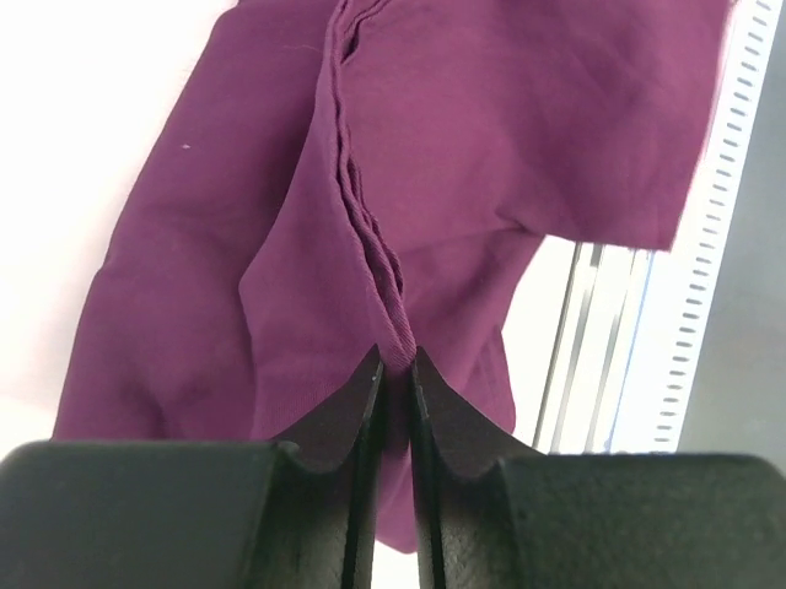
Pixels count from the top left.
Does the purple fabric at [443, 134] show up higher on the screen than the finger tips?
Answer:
Yes.
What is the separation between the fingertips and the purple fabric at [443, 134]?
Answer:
12 cm.
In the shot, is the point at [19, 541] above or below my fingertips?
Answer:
Below.
